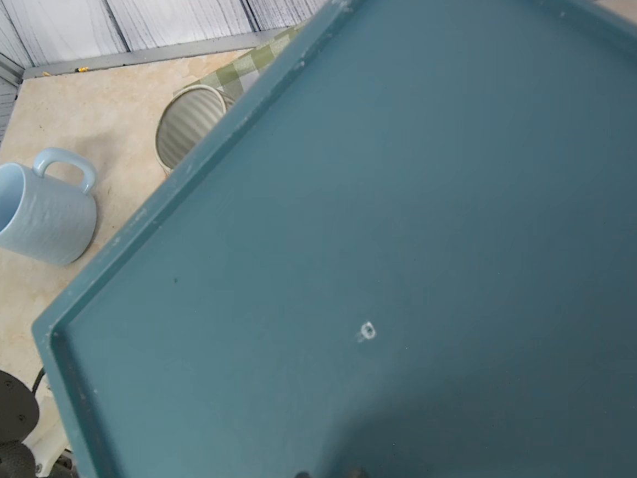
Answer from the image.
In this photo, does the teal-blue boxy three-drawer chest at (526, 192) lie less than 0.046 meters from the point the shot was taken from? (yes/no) No.
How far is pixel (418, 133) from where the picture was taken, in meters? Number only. 0.118
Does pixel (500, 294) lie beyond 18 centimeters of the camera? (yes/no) No.
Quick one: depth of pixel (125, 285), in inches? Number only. 5.3
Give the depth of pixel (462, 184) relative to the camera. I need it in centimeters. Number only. 10.9
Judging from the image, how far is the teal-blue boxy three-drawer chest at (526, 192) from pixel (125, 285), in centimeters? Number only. 13.5
